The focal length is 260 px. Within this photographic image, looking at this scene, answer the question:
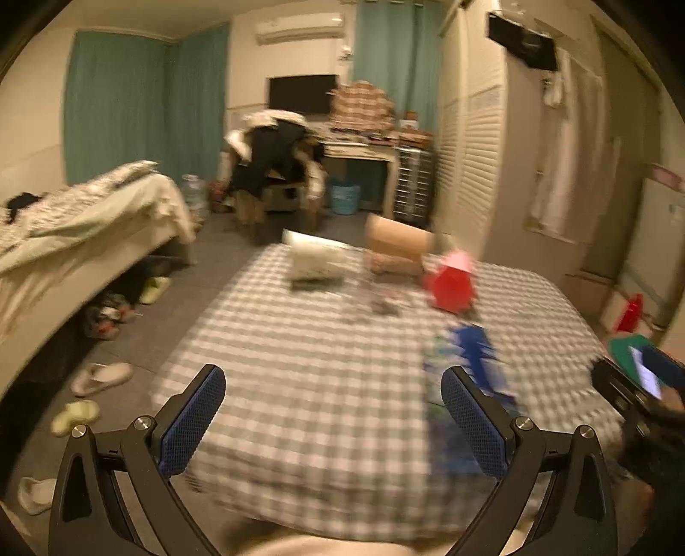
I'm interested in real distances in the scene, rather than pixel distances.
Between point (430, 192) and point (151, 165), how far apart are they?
205.2cm

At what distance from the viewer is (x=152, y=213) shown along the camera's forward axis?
3.416ft

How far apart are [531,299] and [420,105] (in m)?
2.421

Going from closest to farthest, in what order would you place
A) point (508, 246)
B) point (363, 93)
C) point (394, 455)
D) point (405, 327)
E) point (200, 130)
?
point (394, 455) → point (405, 327) → point (508, 246) → point (363, 93) → point (200, 130)

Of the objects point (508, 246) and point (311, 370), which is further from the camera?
point (508, 246)

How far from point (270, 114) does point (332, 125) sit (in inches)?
37.13

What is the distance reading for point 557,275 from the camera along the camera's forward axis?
1.043m

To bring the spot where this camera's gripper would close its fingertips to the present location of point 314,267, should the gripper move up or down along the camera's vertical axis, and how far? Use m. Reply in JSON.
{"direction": "up", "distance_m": 0.069}

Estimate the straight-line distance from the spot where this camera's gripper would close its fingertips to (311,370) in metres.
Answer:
0.116

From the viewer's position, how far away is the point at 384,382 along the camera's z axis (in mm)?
228

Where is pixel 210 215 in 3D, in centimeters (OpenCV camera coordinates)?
(-124.9, -79.5, 240.8)

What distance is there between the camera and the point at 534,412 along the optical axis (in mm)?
179

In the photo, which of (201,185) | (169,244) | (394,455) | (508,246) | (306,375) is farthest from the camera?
(201,185)

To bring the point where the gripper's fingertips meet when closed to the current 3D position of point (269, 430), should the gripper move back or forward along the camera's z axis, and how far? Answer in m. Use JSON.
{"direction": "forward", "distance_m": 0.053}

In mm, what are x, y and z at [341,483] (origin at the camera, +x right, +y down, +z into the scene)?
(6, 134, 151)

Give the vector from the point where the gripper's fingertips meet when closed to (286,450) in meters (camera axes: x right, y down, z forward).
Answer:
(-0.034, 0.082, 0.038)

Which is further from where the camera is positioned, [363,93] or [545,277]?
[363,93]

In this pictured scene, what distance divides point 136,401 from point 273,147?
1394 millimetres

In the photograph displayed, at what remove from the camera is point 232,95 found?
2.148 metres

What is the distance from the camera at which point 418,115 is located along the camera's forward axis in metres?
1.969

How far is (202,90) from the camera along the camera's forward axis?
213.4 cm

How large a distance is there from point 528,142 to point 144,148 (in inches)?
140.68

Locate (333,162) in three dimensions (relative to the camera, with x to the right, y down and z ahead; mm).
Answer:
(6, -1267, 2333)

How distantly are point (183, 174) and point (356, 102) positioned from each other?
2303mm

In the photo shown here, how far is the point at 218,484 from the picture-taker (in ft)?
0.503

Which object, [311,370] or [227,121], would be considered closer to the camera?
[311,370]

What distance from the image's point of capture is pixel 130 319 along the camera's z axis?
1.011 m
